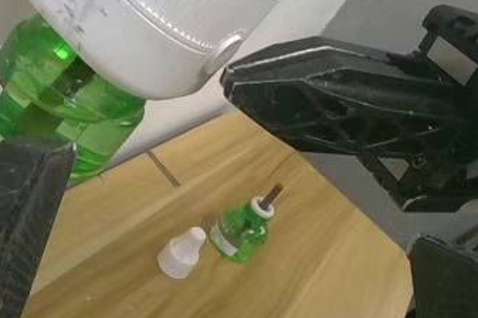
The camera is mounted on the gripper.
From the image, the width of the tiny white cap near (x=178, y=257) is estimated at 2.5 cm.
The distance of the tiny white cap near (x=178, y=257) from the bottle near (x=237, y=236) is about 6.7 cm.
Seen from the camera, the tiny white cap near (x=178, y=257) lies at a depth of 40.1 cm.
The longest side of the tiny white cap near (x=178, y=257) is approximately 4.2 cm.
